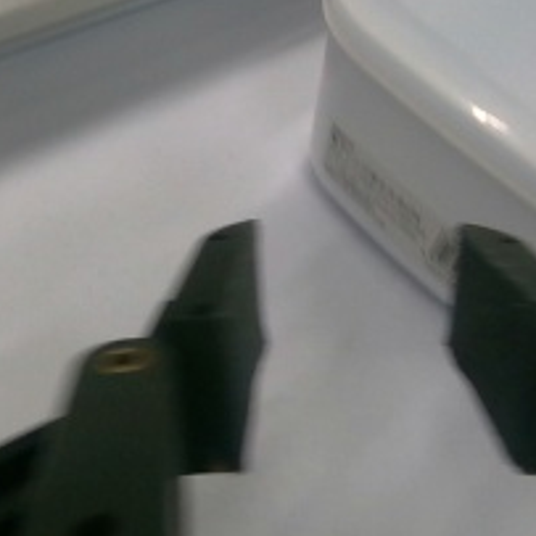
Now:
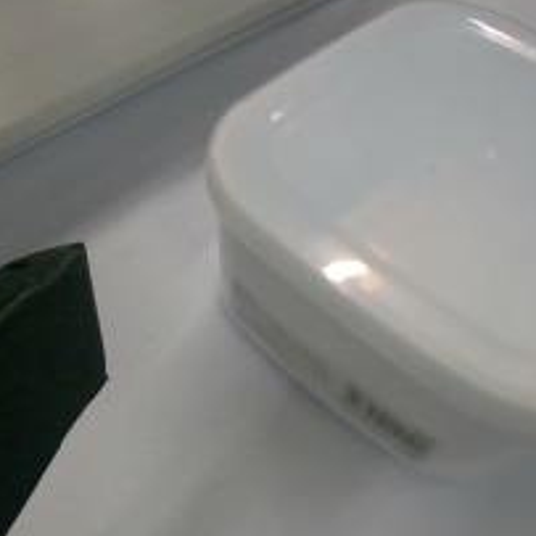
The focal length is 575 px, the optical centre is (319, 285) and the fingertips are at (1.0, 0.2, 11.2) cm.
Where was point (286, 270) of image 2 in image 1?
[404, 92]
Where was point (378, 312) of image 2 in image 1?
[503, 135]
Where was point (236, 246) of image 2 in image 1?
[349, 75]
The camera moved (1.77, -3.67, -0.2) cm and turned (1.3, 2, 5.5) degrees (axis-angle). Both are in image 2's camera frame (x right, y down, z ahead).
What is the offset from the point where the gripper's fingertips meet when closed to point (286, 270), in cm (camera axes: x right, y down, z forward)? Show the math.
Match in image 1: (404, 92)
Lens distortion: small
Corrected for the turn = (404, 92) rotated by (-1.3, -2, -5.5) degrees = (365, 101)
Disparity in y = 101 - 270 = -169 px
Pixels from centre = 101 - 285 = -184 px
Depth = (focal length × move down - pixels from centre × move ahead) / disparity = (575 × (-3.67) - (-184) × (-0.2)) / (-169) = (-2110.25 - 36.8) / (-169) = -2147.05 / (-169) = 12.7 cm
Right of the camera = (x - centre x) × depth / focal length = (286 - 319) × 12.7 / 575 = -0.7 cm
Down from the camera = (y - centre y) × depth / focal length = (270 - 285) × 12.7 / 575 = -0.3 cm
Offset = (right, down, depth) - fingertips = (-0.7, -0.3, 12.7) - (1.0, 0.2, 11.2) = (-1.7, -0.5, 1.5) cm
Is that point where the fingertips would close? no
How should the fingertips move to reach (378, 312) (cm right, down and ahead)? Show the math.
Match in image 1: (503, 135)
Lens distortion: small
Corrected for the turn = (503, 135) rotated by (-1.3, -2, -5.5) degrees = (466, 135)
Disparity in y = 135 - 312 = -177 px
Pixels from centre = 135 - 285 = -150 px
Depth = (focal length × move down - pixels from centre × move ahead) / disparity = (575 × (-3.67) - (-150) × (-0.2)) / (-177) = (-2110.25 - 30) / (-177) = -2140.25 / (-177) = 12.1 cm
Right of the camera = (x - centre x) × depth / focal length = (378 - 319) × 12.1 / 575 = 1.2 cm
Down from the camera = (y - centre y) × depth / focal length = (312 - 285) × 12.1 / 575 = 0.6 cm
Offset = (right, down, depth) - fingertips = (1.2, 0.6, 12.1) - (1.0, 0.2, 11.2) = (0.2, 0.4, 0.9) cm
Is that point where the fingertips would close? maybe
